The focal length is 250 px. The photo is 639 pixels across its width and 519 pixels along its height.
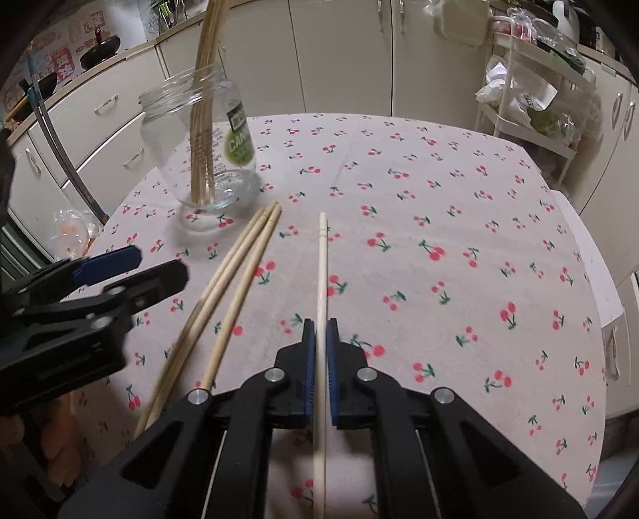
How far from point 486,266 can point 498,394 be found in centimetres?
8.4

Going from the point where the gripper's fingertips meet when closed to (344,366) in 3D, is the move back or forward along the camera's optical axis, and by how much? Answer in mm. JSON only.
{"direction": "back", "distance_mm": 43}

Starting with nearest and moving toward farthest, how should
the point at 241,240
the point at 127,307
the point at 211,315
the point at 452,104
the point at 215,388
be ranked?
the point at 127,307 < the point at 215,388 < the point at 211,315 < the point at 241,240 < the point at 452,104

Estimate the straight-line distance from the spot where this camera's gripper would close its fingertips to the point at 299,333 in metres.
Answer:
0.013

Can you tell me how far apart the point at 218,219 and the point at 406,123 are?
0.237 meters

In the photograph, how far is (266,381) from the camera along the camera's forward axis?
7.4 centimetres

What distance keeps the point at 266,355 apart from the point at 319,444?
55mm

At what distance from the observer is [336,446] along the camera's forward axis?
0.307 ft

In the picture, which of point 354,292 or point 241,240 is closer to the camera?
point 354,292

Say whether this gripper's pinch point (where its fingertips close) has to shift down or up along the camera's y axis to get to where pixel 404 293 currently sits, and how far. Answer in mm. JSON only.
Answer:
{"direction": "up", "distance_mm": 22}

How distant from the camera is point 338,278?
0.482 ft

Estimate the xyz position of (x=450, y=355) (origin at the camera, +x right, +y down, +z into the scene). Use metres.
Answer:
(0.068, 0.046, 0.112)

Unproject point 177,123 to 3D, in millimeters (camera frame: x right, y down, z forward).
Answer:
(-95, -96, 121)

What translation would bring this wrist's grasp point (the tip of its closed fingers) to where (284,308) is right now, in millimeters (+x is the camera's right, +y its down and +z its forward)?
(-22, -13, 10)

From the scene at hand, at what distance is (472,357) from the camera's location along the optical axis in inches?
4.27

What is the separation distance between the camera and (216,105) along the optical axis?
12.8cm

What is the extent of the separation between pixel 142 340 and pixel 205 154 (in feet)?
0.450

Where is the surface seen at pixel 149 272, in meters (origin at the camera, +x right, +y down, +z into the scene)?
(-0.087, 0.003, 0.102)

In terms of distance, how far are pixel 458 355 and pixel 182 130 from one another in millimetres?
217

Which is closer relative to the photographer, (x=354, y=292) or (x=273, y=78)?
(x=354, y=292)

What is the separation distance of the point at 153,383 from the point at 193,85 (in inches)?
7.58

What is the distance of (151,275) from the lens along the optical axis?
0.103 m

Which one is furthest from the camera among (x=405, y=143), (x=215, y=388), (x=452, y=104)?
(x=452, y=104)

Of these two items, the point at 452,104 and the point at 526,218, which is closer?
the point at 526,218

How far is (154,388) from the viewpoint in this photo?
113mm

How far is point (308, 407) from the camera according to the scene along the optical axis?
0.223 ft

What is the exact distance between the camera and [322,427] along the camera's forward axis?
0.100 metres
